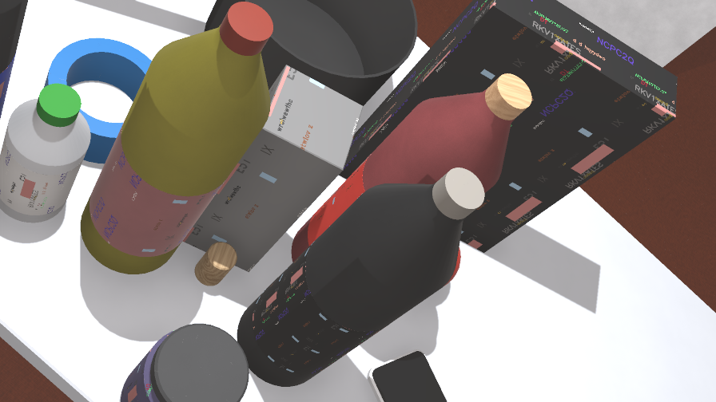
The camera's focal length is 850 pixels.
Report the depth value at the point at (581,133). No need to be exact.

77 cm

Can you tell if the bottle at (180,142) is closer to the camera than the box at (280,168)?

Yes

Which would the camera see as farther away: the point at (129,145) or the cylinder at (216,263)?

The cylinder at (216,263)

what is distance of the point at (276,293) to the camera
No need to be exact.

70 cm

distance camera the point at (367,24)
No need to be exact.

98 cm

